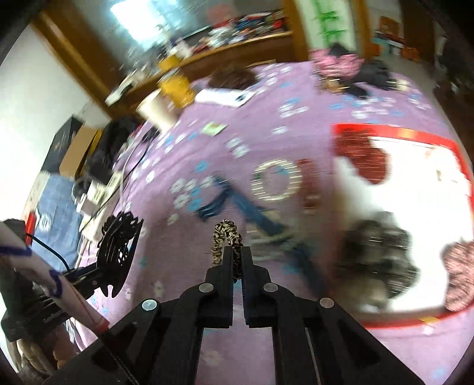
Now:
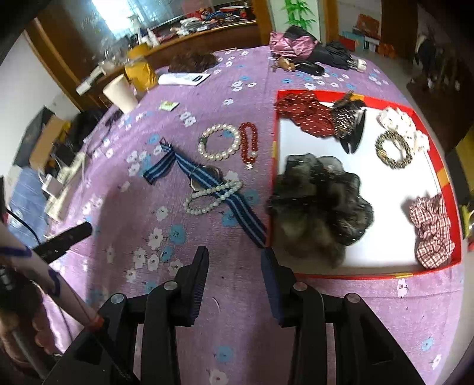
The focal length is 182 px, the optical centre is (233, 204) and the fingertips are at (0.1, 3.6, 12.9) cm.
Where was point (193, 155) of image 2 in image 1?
[249, 193]
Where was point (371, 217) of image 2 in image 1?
[416, 276]
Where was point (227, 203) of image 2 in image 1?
[289, 254]
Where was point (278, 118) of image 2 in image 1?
[336, 155]
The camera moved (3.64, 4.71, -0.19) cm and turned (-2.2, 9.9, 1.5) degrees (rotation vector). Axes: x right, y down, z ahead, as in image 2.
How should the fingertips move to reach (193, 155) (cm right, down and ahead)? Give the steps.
Match in image 1: (249, 193)
Lens distortion: too large to triangulate
Depth by eye ≈ 26.1 cm
Right of the camera ≈ -6.0 cm
Down from the camera ≈ -7.4 cm
Offset = (right, down, depth) - fingertips = (-6.0, -7.4, 26.1) - (0.1, 3.6, 12.9) = (-6.1, -11.0, 13.2) cm
Between the fingers? no
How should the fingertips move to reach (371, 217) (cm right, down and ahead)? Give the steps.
Match in image 1: (416, 276)
Lens distortion: too large to triangulate
Depth by eye ≈ 11.9 cm
Right of the camera ≈ 11.4 cm
Down from the camera ≈ 1.1 cm
Offset = (right, down, depth) - fingertips = (11.4, 1.1, 11.9) - (0.1, 3.6, 12.9) = (11.3, -2.5, -1.0) cm
Between the fingers? no
